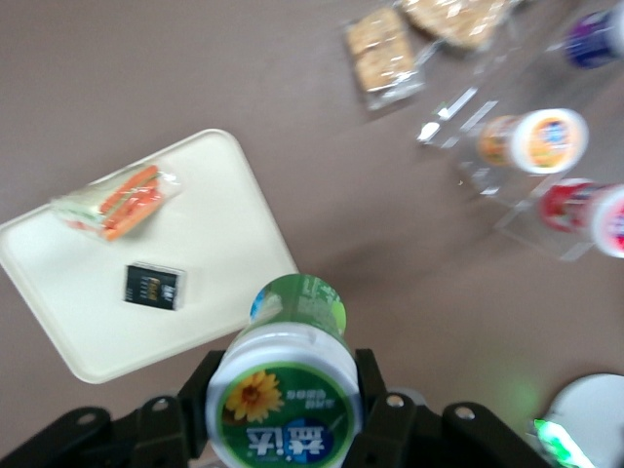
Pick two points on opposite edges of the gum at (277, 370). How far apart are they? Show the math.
Physical span ≈ 4.5 cm
Opposite edges: (215, 370), (356, 370)
Span in pixels = 356 - 215 = 141 px
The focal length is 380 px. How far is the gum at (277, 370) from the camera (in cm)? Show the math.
Depth = focal length × physical span / span in pixels = 380 × 4.5 / 141 = 12.1 cm
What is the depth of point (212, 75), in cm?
46.8
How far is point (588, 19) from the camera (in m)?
0.35
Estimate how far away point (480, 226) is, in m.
0.51
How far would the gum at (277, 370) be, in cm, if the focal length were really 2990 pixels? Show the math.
Depth = focal length × physical span / span in pixels = 2990 × 4.5 / 141 = 95.4 cm
